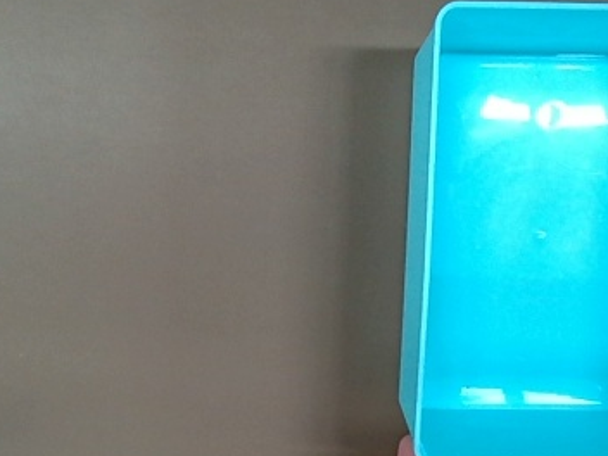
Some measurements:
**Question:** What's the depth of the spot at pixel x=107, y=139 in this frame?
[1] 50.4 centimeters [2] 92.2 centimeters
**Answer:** 1

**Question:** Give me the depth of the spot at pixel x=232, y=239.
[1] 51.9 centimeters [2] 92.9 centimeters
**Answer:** 1

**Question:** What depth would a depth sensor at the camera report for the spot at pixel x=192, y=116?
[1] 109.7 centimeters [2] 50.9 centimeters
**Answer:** 2

